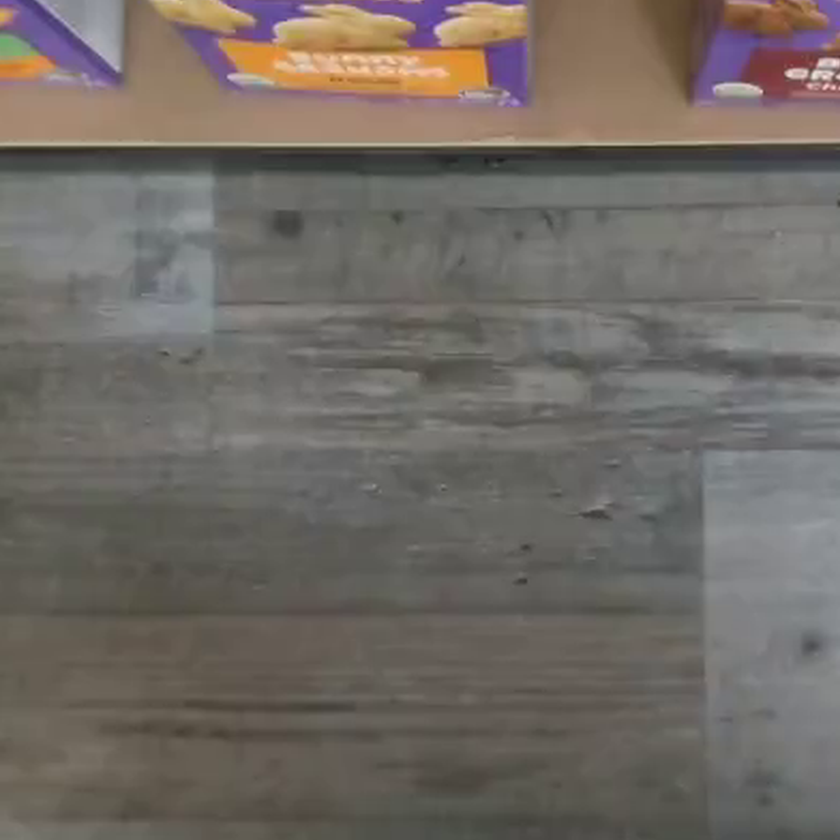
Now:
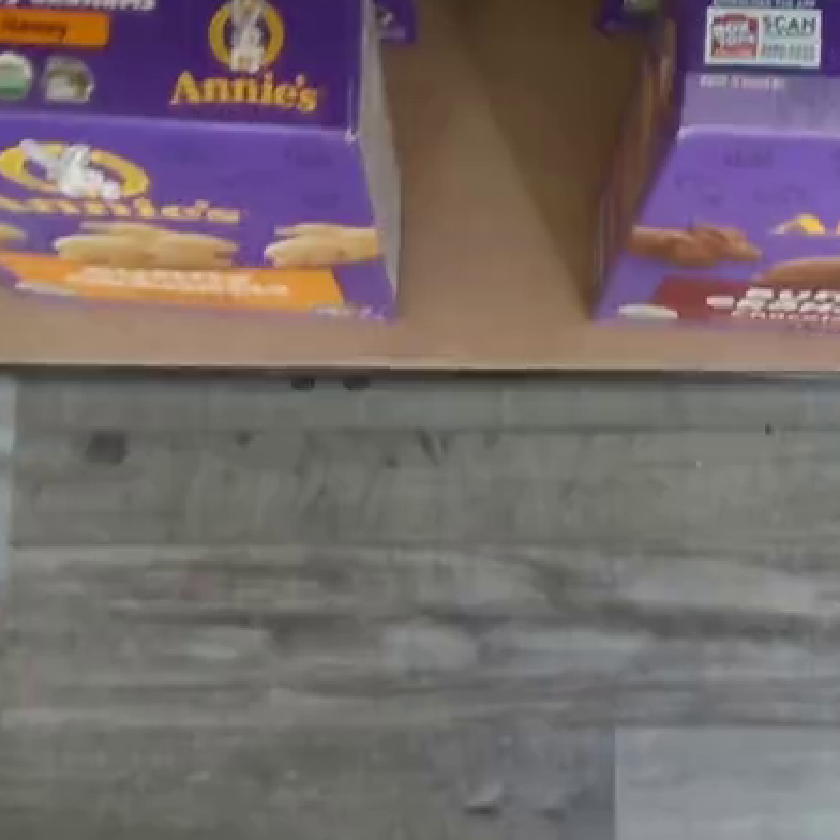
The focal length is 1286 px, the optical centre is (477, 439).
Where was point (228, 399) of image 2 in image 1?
[384, 184]
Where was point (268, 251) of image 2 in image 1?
[437, 31]
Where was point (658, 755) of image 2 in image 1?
[740, 473]
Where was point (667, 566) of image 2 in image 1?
[750, 319]
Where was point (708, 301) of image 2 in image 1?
[787, 73]
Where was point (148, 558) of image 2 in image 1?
[323, 314]
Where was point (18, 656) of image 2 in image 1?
[222, 392]
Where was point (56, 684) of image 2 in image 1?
[253, 414]
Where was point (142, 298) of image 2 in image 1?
[327, 85]
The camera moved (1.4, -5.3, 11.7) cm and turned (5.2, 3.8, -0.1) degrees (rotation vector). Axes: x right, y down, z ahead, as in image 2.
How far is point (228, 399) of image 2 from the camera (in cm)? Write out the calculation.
In image 1: (384, 184)
Lens distortion: small
Corrected for the turn = (384, 184) rotated by (-5.2, -3.8, 0.1) degrees = (300, 302)
Disparity in y = 302 - 399 = -97 px
Pixels from centre = 302 - 439 = -137 px
Depth = (focal length × move down - pixels from centre × move ahead) / disparity = (1286 × (-5.3) - (-137) × 11.7) / (-97) = (-6815.8 - (-1602.9)) / (-97) = -5212.9 / (-97) = 53.7 cm
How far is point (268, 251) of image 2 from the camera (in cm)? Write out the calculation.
In image 1: (437, 31)
Lens distortion: small
Corrected for the turn = (437, 31) rotated by (-5.2, -3.8, 0.1) degrees = (354, 155)
Disparity in y = 155 - 251 = -96 px
Pixels from centre = 155 - 439 = -284 px
Depth = (focal length × move down - pixels from centre × move ahead) / disparity = (1286 × (-5.3) - (-284) × 11.7) / (-96) = (-6815.8 - (-3322.8)) / (-96) = -3493 / (-96) = 36.4 cm
